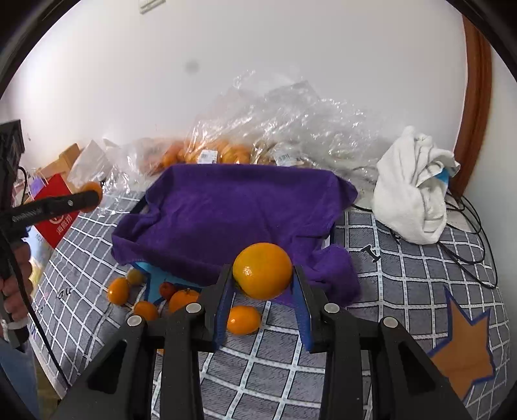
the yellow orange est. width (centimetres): 3
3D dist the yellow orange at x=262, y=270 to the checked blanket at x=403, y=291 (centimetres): 20
